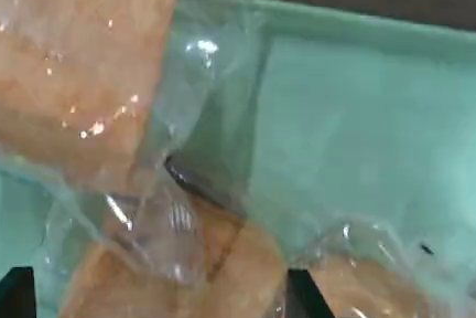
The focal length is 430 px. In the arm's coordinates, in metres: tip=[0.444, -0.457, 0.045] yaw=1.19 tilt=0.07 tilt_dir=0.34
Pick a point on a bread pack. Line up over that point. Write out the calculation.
Bread pack: at (172, 307)
Where the gripper would land: (163, 269)
Error right in the picture ≈ 0.003 m
Error up in the picture ≈ -0.014 m
Picture right, in the arm's axes = (cos(yaw), sin(yaw)) = (cos(1.19), sin(1.19)) = (0.372, 0.928)
Picture up, in the arm's axes = (-sin(yaw), cos(yaw)) = (-0.928, 0.372)
Move = error right · picture right + error up · picture up = 0.003 · (0.372, 0.928) + (-0.014) · (-0.928, 0.372) = (0.014, -0.002) m
Target = tip + move = (0.444, -0.457) + (0.014, -0.002) = (0.458, -0.459) m
Distance to move = √(0.014² + (-0.002)²) = 0.014 m
Lined up before the move (within 0.02 m)? 0.014 < 0.02, so yes
